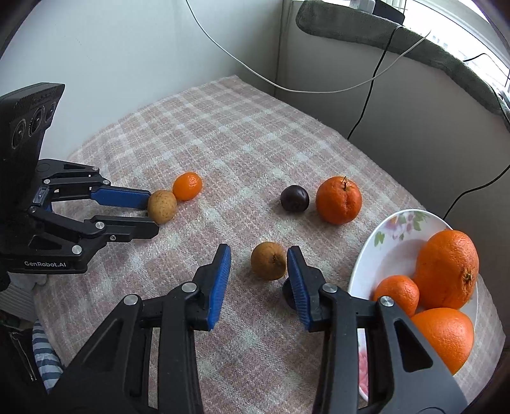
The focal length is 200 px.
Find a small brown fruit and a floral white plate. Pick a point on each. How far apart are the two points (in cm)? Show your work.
Small brown fruit: pixel (268, 256), depth ≈ 12.7 cm
Floral white plate: pixel (390, 250), depth ≈ 13.0 cm
Gap across the image ≈ 10.3 cm
Depth gap = 13.0 - 12.7 = 0.3 cm
Straight-line distance = sqrt(gap across the image^2 + depth gap^2) = sqrt(10.3^2 + 0.3^2) = 10.3 cm
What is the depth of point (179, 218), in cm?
16.5
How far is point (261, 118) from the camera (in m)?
0.253
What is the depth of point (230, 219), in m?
0.166
